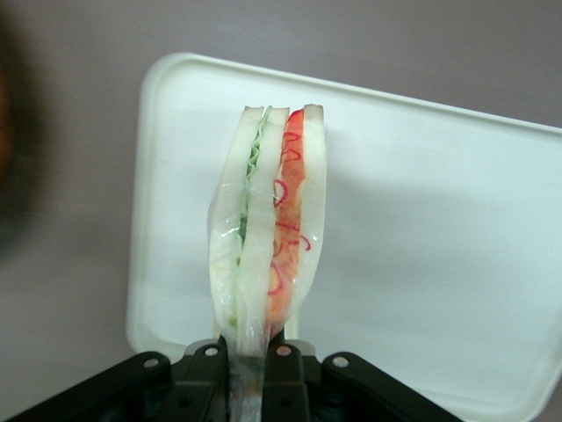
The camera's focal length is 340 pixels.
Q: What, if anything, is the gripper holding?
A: A wrapped sandwich
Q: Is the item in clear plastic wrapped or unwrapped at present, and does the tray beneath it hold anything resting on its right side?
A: Wrapped; the tray's right side is empty
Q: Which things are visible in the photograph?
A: A wrapped sandwich, a white tray, black gripper fingers, a grey surface and a dark blurred object at the left edge are visible.
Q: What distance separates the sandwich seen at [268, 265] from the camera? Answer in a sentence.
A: I'd estimate 147 mm.
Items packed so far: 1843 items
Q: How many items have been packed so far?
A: 1843 items
